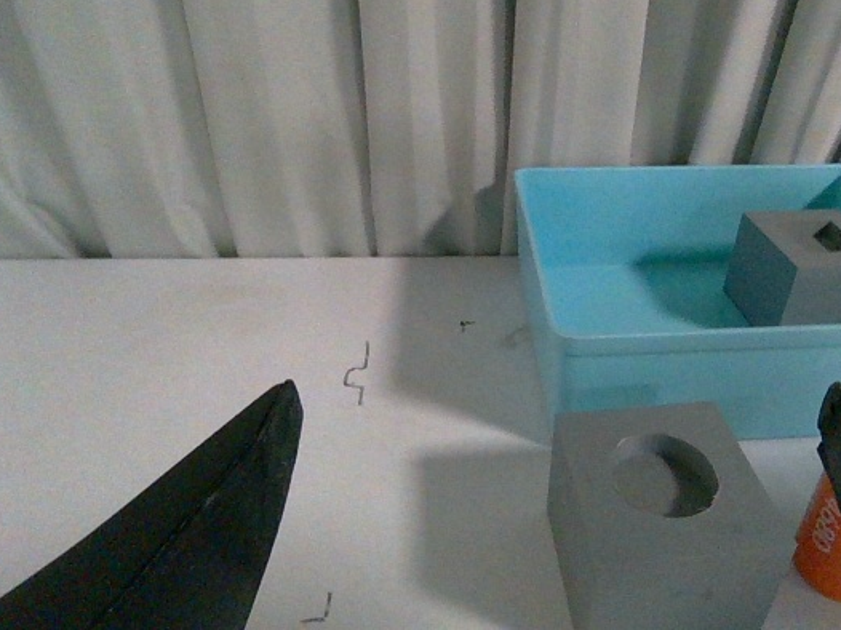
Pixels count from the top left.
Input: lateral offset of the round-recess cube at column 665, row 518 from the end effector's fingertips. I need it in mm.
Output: Right: 71 millimeters.
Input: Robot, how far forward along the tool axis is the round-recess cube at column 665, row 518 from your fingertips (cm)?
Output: Roughly 11.2 centimeters.
